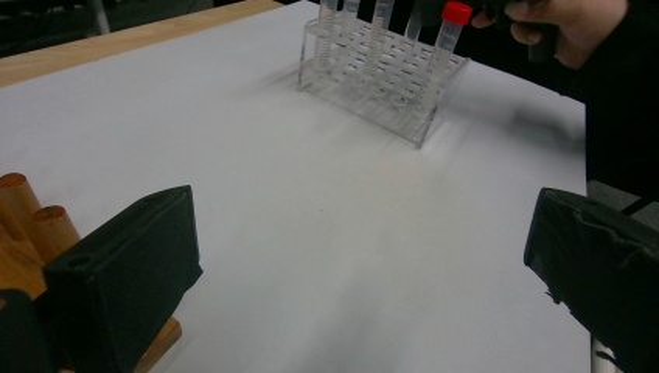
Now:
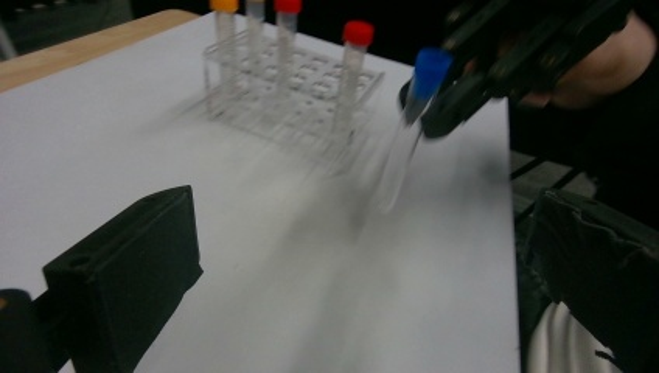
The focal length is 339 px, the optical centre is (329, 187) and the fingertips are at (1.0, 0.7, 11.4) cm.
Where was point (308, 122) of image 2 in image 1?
[392, 97]
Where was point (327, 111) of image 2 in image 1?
[411, 88]
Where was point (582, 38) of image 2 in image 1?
out of view
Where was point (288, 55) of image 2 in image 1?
[379, 36]
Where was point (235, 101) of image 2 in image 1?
[325, 75]
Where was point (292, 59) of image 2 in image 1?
[383, 40]
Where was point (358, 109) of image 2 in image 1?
[443, 88]
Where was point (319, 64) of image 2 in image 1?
[408, 46]
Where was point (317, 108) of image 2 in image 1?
[403, 85]
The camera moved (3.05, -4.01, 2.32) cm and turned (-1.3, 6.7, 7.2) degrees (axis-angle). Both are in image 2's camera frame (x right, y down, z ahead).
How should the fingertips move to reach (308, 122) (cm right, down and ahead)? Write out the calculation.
In image 1: (392, 97)
Lens distortion: small
Without the rotation = (392, 97) rotated by (1.3, -6.7, -7.2) degrees = (340, 85)
Shift in y = 85 - 122 = -37 px
Pixels from centre = 85 - 187 = -102 px
Depth = (focal length * move down - pixels from centre * move ahead) / shift = (339 * (-4.01) - (-102) * 2.32) / (-37) = (-1359.39 - (-236.64)) / (-37) = -1122.75 / (-37) = 30.3 cm
Right of the camera = (x - centre x) * depth / focal length = (308 - 329) * 30.3 / 339 = -1.9 cm
Down from the camera = (y - centre y) * depth / focal length = (122 - 187) * 30.3 / 339 = -5.8 cm
Offset = (right, down, depth) - fingertips = (-1.9, -5.8, 30.3) - (1.0, 0.7, 11.4) = (-2.9, -6.5, 18.9) cm
If I closed now, would that point be between the fingertips? no
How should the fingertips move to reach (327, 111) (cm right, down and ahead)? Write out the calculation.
In image 1: (411, 88)
Lens distortion: small
Without the rotation = (411, 88) rotated by (1.3, -6.7, -7.2) degrees = (357, 75)
Shift in y = 75 - 111 = -36 px
Pixels from centre = 75 - 187 = -112 px
Depth = (focal length * move down - pixels from centre * move ahead) / shift = (339 * (-4.01) - (-112) * 2.32) / (-36) = (-1359.39 - (-259.84)) / (-36) = -1099.55 / (-36) = 30.5 cm
Right of the camera = (x - centre x) * depth / focal length = (327 - 329) * 30.5 / 339 = -0.2 cm
Down from the camera = (y - centre y) * depth / focal length = (111 - 187) * 30.5 / 339 = -6.8 cm
Offset = (right, down, depth) - fingertips = (-0.2, -6.8, 30.5) - (1.0, 0.7, 11.4) = (-1.2, -7.5, 19.1) cm
If I closed now, would that point be between the fingertips? no
